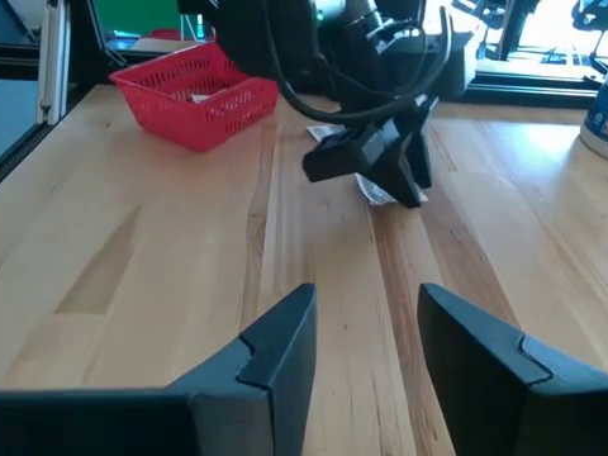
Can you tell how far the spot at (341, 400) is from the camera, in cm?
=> Close to 22.6 cm.
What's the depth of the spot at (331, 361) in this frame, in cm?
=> 24.4 cm, roughly.
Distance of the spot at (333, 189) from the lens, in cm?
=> Around 37.9 cm.
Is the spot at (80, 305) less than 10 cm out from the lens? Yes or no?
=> No
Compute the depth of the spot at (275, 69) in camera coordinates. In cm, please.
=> The camera is 24.3 cm from the spot at (275, 69).
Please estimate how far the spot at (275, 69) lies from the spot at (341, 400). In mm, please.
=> I get 194 mm.
